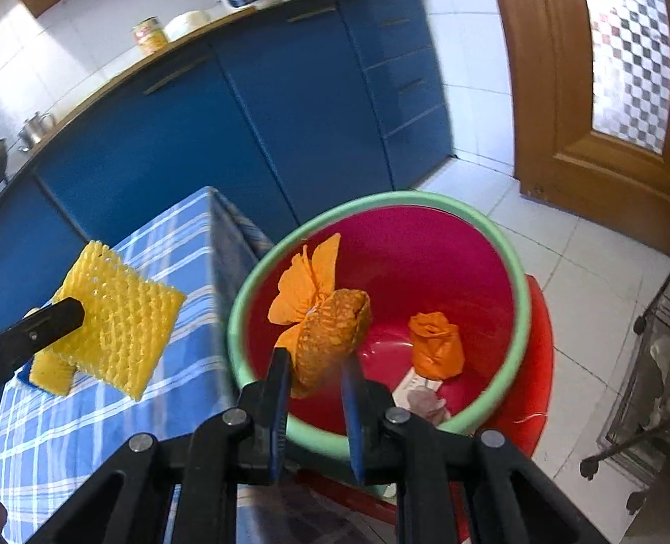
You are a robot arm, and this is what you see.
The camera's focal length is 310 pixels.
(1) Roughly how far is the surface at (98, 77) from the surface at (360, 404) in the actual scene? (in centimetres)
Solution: Around 122.3 cm, point to point.
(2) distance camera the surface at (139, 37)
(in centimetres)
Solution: Depth: 47.8 cm.
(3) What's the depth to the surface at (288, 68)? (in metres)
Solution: Approximately 0.642 m.
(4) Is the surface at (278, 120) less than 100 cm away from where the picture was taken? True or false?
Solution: True
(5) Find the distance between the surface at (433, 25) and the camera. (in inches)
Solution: Its depth is about 31.9 in.
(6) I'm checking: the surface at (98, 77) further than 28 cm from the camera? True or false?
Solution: True
